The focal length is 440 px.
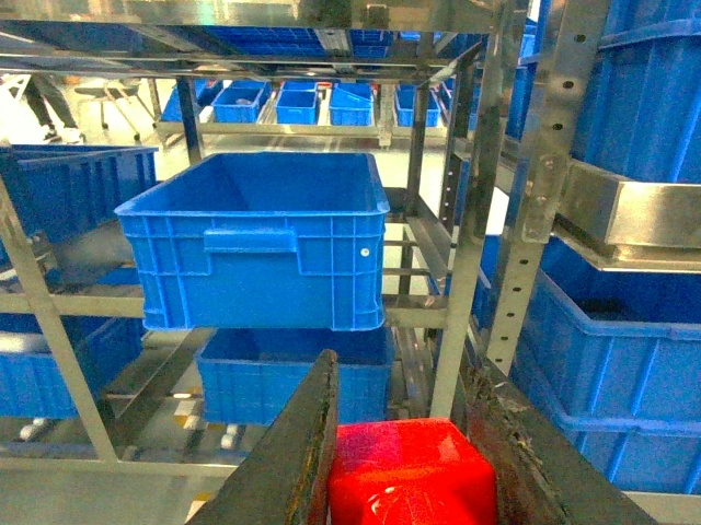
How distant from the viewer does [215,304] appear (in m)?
0.559

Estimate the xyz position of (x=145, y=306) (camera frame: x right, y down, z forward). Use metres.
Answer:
(-0.271, 0.042, 0.566)

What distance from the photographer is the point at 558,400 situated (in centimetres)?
73.1

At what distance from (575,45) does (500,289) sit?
343 millimetres

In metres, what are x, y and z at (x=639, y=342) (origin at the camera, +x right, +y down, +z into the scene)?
(0.408, 0.099, 0.630)

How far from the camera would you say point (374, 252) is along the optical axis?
533 millimetres

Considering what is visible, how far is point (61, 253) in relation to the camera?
29.08 inches

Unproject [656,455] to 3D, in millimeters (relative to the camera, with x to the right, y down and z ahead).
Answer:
(499, 301, 727)

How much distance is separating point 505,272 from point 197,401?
87.3cm

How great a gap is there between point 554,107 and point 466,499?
1.937 feet

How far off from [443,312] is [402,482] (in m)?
0.618

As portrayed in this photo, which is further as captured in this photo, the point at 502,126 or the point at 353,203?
the point at 353,203

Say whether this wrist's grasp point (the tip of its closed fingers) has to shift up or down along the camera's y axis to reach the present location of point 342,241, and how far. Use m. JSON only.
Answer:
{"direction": "up", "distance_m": 0.062}

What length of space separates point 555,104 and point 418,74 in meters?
0.459

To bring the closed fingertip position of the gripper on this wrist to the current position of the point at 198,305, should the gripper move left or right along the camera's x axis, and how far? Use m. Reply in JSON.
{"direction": "left", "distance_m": 0.209}

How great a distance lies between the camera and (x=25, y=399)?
968 millimetres

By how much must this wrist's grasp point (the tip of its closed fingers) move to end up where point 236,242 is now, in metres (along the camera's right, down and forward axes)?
(-0.146, -0.059, 0.403)

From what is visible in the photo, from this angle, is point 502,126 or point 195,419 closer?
point 502,126

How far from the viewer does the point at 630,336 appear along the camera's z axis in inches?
24.46

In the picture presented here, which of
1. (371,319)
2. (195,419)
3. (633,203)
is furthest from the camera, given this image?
(195,419)

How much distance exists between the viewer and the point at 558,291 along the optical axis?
0.731m

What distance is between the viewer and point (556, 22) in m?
0.512

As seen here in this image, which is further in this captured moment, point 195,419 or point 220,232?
point 195,419

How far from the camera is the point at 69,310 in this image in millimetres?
702

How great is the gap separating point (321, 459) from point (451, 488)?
0.89 inches

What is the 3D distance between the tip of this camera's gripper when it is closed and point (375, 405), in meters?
0.896

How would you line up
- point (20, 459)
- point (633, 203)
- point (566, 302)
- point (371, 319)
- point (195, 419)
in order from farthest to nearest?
point (195, 419), point (20, 459), point (566, 302), point (371, 319), point (633, 203)
